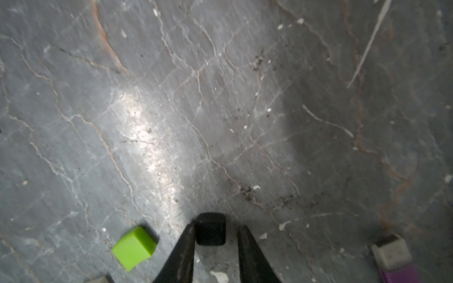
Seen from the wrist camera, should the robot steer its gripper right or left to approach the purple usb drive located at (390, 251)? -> right
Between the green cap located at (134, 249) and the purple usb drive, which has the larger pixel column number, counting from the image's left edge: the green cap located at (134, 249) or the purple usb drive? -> the purple usb drive
